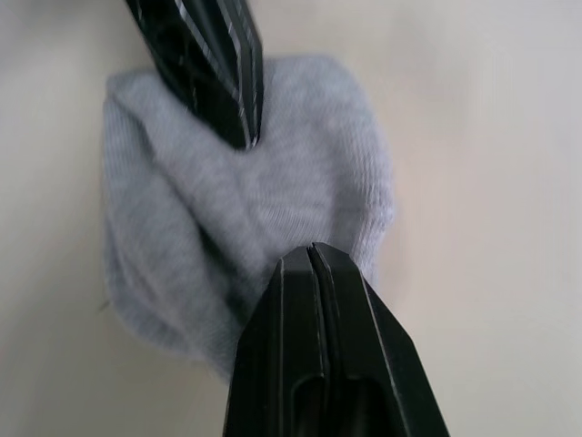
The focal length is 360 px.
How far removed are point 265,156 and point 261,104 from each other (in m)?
0.015

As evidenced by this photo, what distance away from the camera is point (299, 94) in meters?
0.107

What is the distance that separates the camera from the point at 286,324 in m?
0.062

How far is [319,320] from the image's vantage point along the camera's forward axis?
0.064m

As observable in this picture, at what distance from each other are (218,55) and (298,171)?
0.130ft

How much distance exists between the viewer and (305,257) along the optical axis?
81mm

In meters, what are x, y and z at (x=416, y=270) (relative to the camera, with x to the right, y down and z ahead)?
(0.036, 0.016, 0.103)

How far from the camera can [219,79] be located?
0.099 meters

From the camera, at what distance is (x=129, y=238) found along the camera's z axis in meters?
0.091

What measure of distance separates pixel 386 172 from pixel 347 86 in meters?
0.031

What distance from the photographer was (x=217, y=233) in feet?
0.307

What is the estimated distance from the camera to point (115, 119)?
0.104 meters

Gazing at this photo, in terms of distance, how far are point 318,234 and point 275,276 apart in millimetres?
31

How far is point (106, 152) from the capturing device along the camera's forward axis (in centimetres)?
9.9

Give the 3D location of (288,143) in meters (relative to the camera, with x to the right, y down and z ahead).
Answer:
(-0.001, -0.022, 0.108)

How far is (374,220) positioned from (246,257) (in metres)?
0.037

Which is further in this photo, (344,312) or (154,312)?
(154,312)

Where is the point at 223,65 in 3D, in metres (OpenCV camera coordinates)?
(-0.019, -0.042, 0.099)

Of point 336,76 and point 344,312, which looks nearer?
point 344,312

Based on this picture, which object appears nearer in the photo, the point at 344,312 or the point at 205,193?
the point at 344,312
